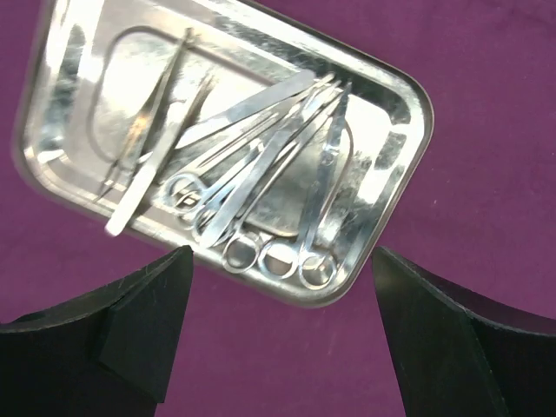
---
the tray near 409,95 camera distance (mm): 210
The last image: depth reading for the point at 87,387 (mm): 70
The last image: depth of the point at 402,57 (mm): 208
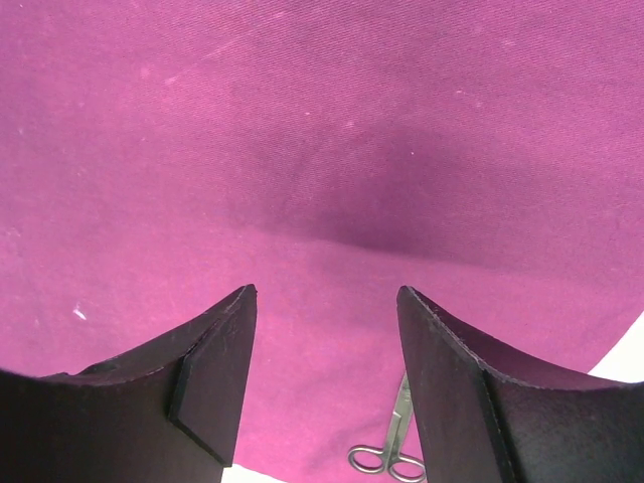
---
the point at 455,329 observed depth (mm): 98
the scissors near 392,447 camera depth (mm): 250
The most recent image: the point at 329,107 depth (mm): 147
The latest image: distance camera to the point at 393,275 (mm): 181
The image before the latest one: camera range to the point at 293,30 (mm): 207
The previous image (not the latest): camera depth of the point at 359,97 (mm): 213
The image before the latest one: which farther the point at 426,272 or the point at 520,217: point at 520,217
